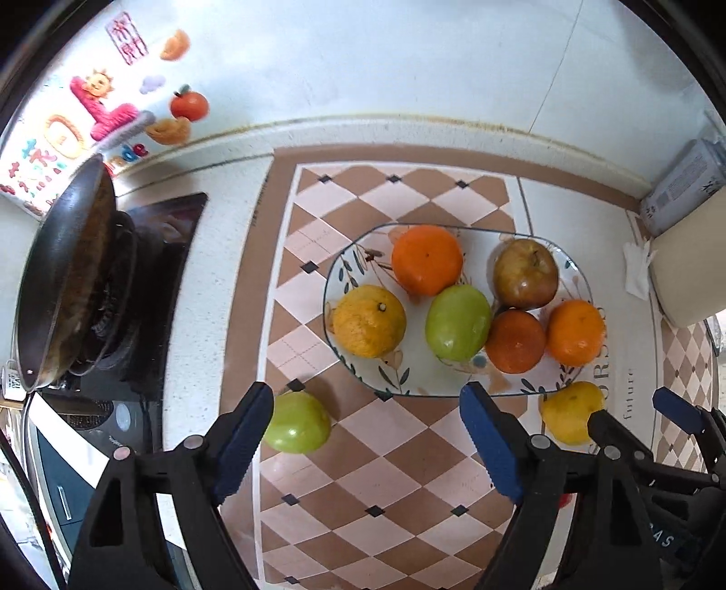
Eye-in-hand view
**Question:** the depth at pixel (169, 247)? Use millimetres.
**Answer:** about 304 millimetres

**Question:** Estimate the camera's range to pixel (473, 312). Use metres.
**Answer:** about 0.199 metres

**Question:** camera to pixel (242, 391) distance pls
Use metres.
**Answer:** about 0.252 metres

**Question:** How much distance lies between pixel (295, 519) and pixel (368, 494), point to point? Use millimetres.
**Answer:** about 83 millimetres

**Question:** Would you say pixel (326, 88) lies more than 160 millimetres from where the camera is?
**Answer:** yes

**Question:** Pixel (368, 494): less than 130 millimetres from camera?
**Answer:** no

